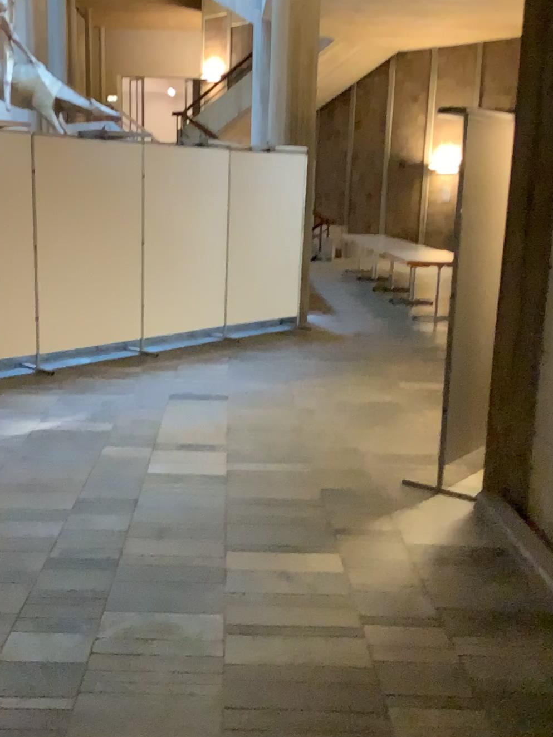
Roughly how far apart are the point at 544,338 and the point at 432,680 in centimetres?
192

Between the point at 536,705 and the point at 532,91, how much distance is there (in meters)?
2.67

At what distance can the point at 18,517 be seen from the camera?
4037 millimetres

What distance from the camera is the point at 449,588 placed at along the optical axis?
3.57 meters

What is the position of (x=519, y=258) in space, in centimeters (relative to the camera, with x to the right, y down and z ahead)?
(113, -51, 420)

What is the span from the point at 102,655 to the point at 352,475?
2.10 metres

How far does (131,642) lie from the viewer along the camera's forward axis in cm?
304

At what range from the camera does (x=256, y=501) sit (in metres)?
4.38

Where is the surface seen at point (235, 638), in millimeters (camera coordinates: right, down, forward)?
(-143, 951, 3114)

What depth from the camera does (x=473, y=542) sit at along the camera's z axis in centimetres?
405

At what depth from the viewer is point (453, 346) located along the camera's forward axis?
4.75 metres

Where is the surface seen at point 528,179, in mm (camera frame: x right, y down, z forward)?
(1156, -871, 4155)

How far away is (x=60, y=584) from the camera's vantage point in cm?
344

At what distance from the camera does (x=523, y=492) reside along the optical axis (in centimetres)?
438

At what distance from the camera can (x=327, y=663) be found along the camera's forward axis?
2.98 meters
